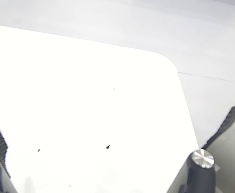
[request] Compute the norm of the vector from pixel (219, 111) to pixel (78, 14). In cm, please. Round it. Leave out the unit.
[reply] 131
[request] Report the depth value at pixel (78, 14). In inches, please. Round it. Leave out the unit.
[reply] 66
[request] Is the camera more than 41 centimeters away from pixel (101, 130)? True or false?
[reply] False.
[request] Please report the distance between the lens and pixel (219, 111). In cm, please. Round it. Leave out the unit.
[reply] 132
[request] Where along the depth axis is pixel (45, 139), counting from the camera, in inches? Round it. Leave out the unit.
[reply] 10
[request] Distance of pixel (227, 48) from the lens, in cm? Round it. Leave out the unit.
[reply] 185
